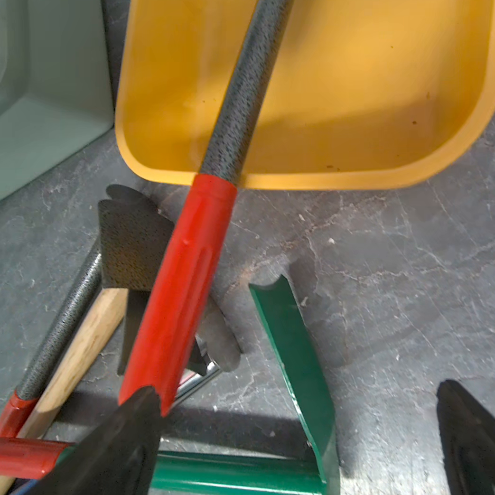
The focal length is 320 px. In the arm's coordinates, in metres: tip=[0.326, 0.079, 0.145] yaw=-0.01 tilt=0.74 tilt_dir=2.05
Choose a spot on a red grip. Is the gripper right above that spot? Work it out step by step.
Red grip: pixel (159, 357)
Going straight down, the gripper lands at: (376, 345)
Gap right in the image ≈ -0.081 m
Gap up in the image ≈ 0.004 m
Image right, in the arm's axes = (cos(yaw), sin(yaw)) = (cos(-0.01), sin(-0.01)) = (1.000, -0.010)
Image up, in the arm's axes = (-sin(yaw), cos(yaw)) = (0.010, 1.000)
Move = gap right × image right + gap up × image up = -0.081 × (1.000, -0.010) + 0.004 × (0.010, 1.000) = (-0.081, 0.005) m
New position = tip + move = (0.326, 0.079) + (-0.081, 0.005) = (0.245, 0.084) m
Length of the move = √((-0.081)² + 0.005²) = 0.081 m
Lined up (within 0.02 m)? 0.081 ≥ 0.02, so no
